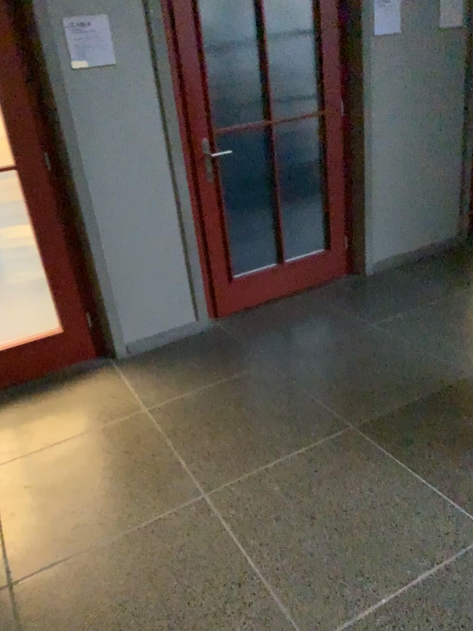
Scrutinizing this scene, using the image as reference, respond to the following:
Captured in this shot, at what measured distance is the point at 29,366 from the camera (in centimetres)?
290

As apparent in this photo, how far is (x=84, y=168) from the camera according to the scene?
8.75 feet

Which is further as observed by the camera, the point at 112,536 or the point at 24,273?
the point at 24,273

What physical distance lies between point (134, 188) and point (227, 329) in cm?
98

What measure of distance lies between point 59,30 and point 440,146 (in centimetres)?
263

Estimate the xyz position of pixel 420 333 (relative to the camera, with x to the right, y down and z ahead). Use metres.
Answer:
(0.99, 0.10, 2.88)

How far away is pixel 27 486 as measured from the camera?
2.12m

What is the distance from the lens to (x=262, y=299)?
351cm

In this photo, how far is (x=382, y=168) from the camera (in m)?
3.60

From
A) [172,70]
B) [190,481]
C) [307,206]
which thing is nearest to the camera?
[190,481]

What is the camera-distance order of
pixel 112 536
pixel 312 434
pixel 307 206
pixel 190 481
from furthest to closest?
pixel 307 206 → pixel 312 434 → pixel 190 481 → pixel 112 536

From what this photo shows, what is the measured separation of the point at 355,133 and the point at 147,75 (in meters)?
1.41

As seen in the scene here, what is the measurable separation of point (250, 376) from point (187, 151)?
4.22ft

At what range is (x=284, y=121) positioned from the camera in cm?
328

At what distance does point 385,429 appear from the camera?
219cm

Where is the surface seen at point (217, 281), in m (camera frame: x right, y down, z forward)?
(-0.12, -0.21, 3.33)

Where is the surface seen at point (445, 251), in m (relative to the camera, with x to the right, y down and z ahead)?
(1.58, -0.48, 4.03)

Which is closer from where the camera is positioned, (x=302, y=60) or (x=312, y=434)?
(x=312, y=434)

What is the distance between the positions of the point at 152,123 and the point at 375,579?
2.28m

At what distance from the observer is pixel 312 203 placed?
3.77m

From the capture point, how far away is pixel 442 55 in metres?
3.54

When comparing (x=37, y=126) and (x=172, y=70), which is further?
(x=172, y=70)

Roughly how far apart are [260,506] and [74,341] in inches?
62.6
